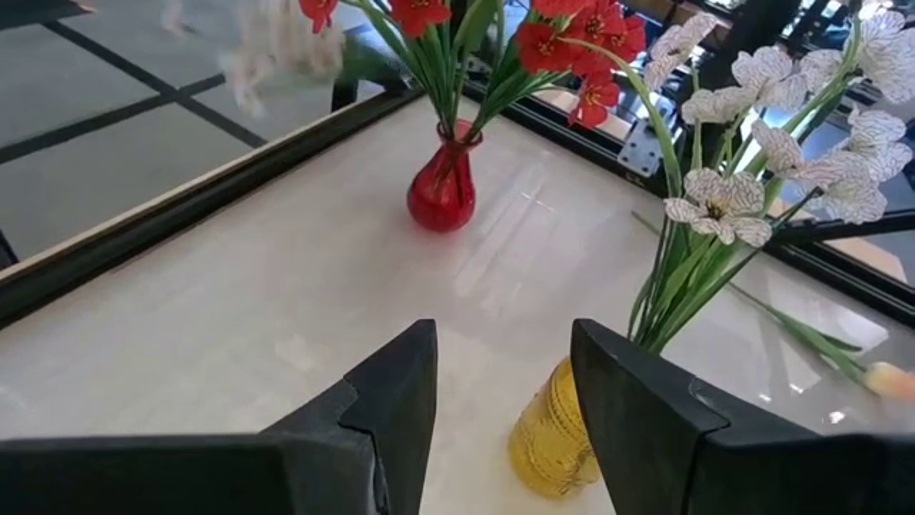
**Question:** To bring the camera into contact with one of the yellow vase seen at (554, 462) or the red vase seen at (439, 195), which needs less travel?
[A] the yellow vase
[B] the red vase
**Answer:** A

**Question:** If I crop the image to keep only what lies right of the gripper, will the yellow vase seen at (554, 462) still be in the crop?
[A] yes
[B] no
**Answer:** A

